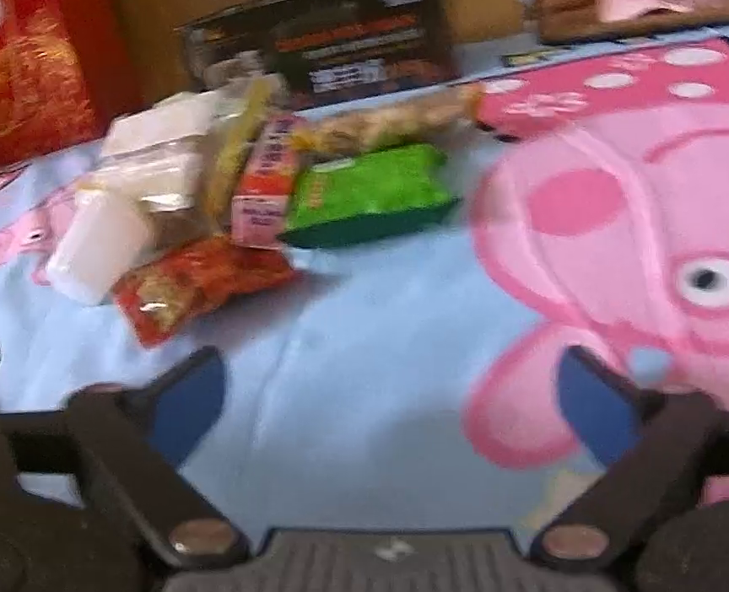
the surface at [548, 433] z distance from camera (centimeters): 16
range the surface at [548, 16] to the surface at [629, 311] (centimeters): 45
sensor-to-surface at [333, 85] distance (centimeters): 43
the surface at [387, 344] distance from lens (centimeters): 21
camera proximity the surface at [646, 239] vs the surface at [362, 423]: surface at [362, 423]
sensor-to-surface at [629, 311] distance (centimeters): 19
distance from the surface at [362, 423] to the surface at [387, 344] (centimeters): 4
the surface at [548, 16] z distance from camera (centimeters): 54
